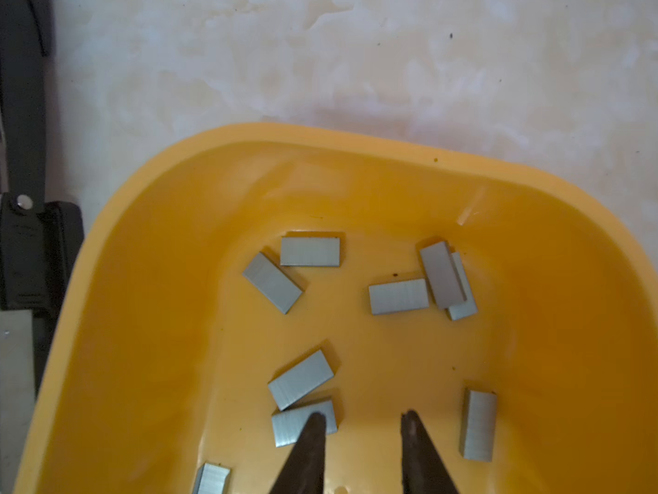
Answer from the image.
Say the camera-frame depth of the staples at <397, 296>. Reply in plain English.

137 mm, roughly.

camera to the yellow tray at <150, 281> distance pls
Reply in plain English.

Roughly 109 mm from the viewpoint.

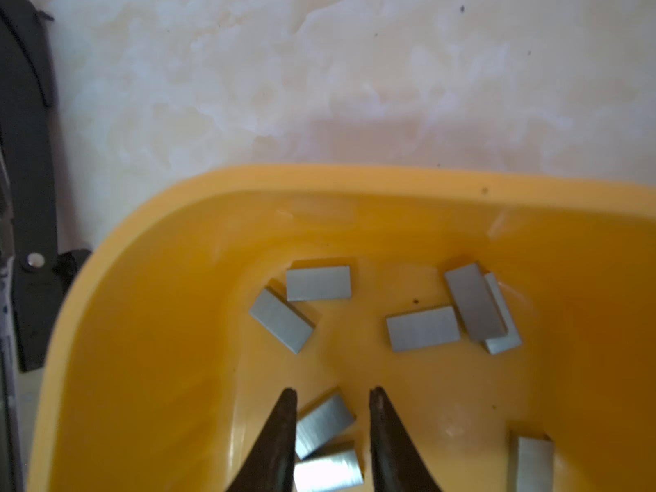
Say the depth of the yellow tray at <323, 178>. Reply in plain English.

58 mm, roughly.

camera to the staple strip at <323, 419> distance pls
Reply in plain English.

Roughly 110 mm from the viewpoint.

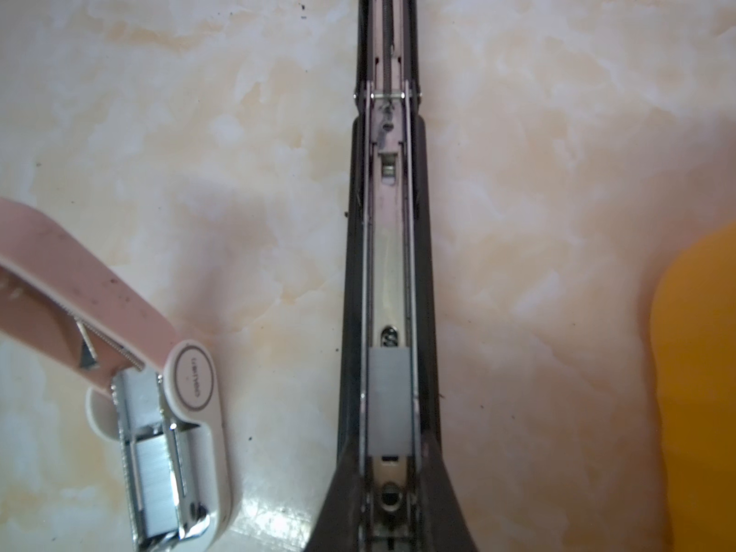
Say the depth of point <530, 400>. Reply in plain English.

111 mm, roughly.

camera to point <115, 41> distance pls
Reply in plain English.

Roughly 168 mm from the viewpoint.

